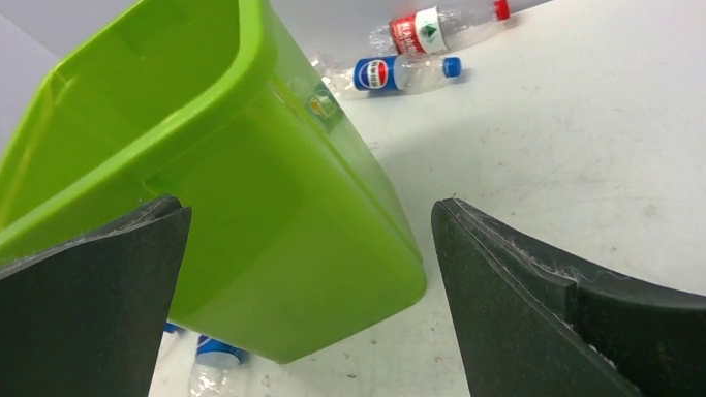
Q: Find the distance between the blue-labelled bottle at (215, 375) and the label at (416, 30).
A: 23.2 inches
Q: Looking at the label at (416, 30), how wide is it?
A: 3.1 inches
Q: Checking: how far is the bin from my camera right now?
A: 10.5 inches
Q: Tell me the distance between the camera and the label at (416, 30).
A: 28.7 inches
